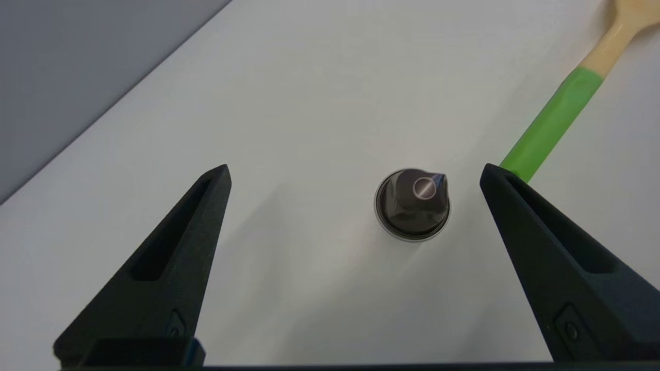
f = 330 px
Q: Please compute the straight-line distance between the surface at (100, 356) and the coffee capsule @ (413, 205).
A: 11.4 cm.
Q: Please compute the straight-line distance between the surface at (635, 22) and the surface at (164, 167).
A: 26.9 cm.
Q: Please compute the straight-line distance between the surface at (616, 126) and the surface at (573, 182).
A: 4.0 cm.
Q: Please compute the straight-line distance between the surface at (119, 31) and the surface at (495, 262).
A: 22.9 cm.
